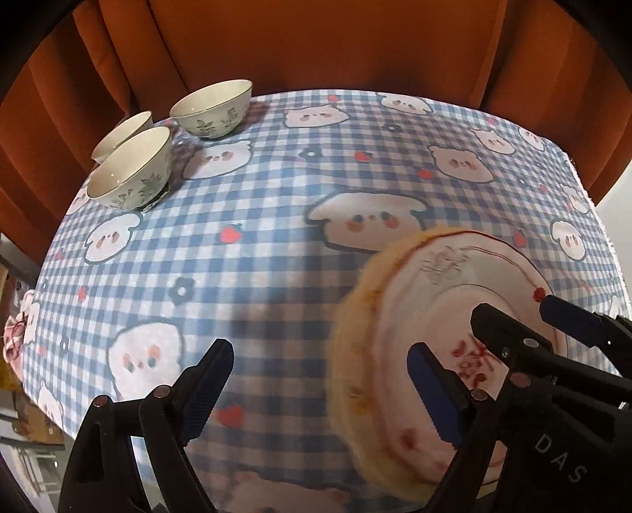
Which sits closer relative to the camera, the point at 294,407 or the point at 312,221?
the point at 294,407

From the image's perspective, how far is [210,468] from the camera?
130 mm

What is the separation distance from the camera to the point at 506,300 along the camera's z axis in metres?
0.153

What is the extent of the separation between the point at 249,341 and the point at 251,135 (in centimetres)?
28.5

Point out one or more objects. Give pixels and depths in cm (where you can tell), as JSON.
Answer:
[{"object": "blue-and-white checked cloth", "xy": [276, 236], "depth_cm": 21.8}, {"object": "orange-brown curtain", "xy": [316, 43]}]

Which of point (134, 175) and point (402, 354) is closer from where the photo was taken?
point (402, 354)

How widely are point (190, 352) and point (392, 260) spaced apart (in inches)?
6.72

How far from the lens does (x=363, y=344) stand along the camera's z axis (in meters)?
0.129

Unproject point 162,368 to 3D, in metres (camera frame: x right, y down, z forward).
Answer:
(-0.133, 0.079, 0.165)

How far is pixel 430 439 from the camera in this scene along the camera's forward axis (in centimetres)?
10.6

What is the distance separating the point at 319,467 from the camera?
0.134m

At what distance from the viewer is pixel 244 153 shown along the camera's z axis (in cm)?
27.5

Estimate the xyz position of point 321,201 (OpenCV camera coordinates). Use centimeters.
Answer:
(0.3, -7.4, 23.5)

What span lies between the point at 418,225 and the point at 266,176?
171 millimetres

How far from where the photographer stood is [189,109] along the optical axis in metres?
0.270

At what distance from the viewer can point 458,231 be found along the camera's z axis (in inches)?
6.13

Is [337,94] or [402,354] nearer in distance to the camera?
[402,354]

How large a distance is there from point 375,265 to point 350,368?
7.0 centimetres
